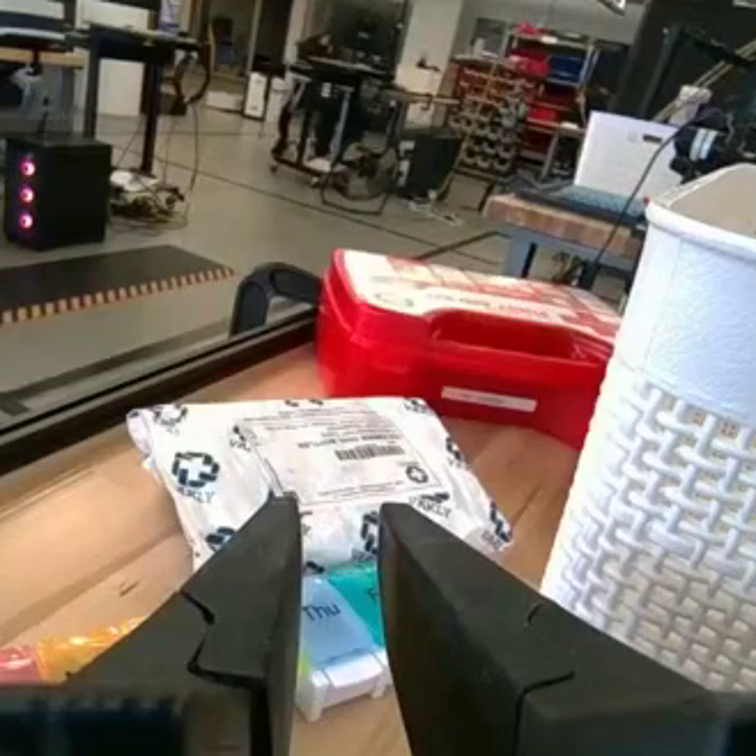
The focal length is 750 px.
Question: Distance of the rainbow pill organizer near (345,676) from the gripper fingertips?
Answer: roughly 20.6 cm

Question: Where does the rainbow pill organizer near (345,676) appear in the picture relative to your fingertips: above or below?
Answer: below

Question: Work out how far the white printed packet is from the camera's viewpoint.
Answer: roughly 40.0 cm

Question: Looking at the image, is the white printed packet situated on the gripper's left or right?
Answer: right

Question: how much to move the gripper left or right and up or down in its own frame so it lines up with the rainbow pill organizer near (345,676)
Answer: 1.5 cm right, 14.5 cm down

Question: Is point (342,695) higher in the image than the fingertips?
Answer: no

